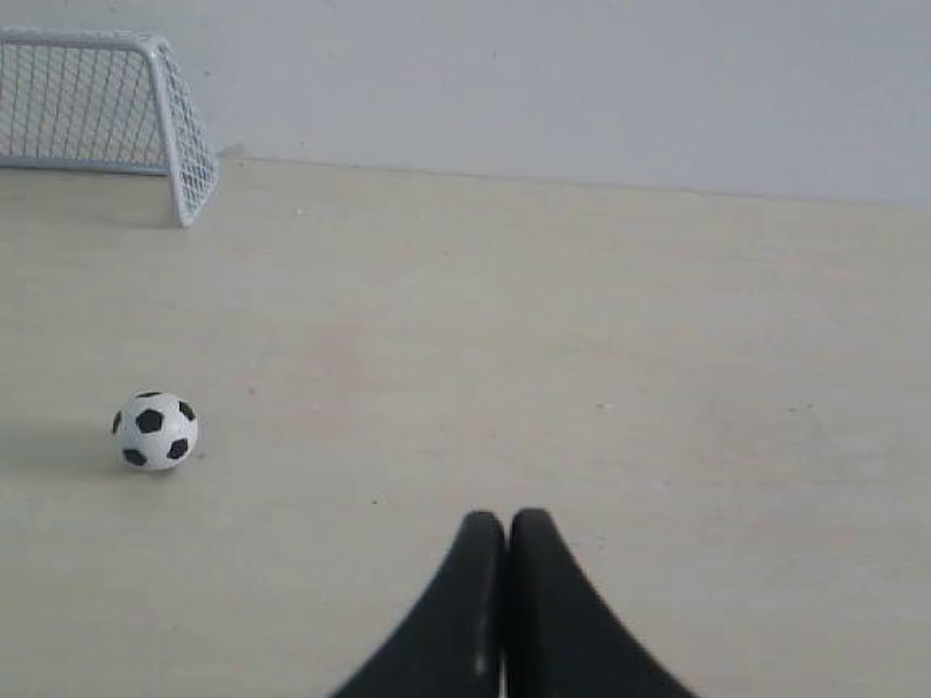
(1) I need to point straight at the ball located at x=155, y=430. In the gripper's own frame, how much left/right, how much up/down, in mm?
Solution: 154 mm left, then 81 mm down
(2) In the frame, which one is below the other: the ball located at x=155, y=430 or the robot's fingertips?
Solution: The robot's fingertips
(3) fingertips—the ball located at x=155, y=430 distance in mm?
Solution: Around 278 mm
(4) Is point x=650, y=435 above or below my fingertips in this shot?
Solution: Above
